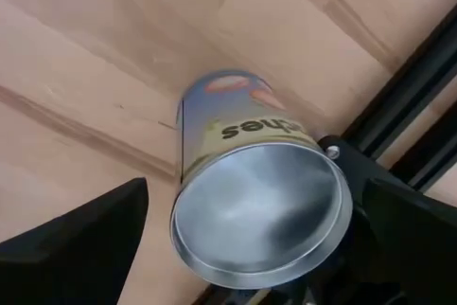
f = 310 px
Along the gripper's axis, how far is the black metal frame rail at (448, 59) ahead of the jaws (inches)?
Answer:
4in
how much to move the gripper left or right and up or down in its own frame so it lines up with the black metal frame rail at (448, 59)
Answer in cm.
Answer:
13cm right, then 3cm up
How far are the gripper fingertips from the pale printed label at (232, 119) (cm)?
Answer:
3cm
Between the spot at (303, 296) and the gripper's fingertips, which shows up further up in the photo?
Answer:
the gripper's fingertips
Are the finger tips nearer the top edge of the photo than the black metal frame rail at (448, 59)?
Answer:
no
